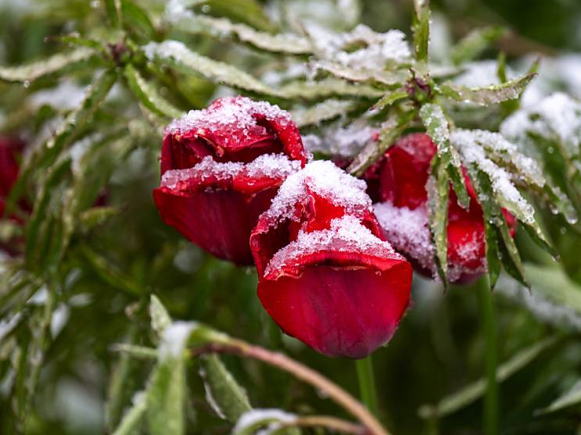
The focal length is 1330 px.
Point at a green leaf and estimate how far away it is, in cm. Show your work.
Position in the image: (62, 137)
Opposite edges: (5, 207), (114, 73)
Span in pixels = √((114 − 5)² + (207 − 73)²) = 173 px
Actual span ≈ 6.7 cm
Depth = focal length × actual span ÷ span in pixels = 1330 × 6.7 ÷ 173 = 51.5 cm
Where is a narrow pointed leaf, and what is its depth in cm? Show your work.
Position in the image: (206, 68)
Opposite edges: (147, 45), (281, 94)
Span in pixels = √((281 − 147)² + (94 − 45)²) = 143 px
Actual span ≈ 5.5 cm
Depth = focal length × actual span ÷ span in pixels = 1330 × 5.5 ÷ 143 = 51.2 cm
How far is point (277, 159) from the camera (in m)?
0.452
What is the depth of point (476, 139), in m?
0.491
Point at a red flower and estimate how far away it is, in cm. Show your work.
Position in the image: (329, 264)
Opposite edges: (295, 174), (363, 355)
Span in pixels = √((363 − 295)² + (355 − 174)²) = 193 px
Actual span ≈ 6.4 cm
Depth = focal length × actual span ÷ span in pixels = 1330 × 6.4 ÷ 193 = 44.1 cm
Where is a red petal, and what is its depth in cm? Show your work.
Position in the image: (338, 299)
Opposite edges: (260, 299), (407, 299)
Span in pixels = 407 − 260 = 147 px
Actual span ≈ 4.9 cm
Depth = focal length × actual span ÷ span in pixels = 1330 × 4.9 ÷ 147 = 44.3 cm
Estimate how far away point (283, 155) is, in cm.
45.6
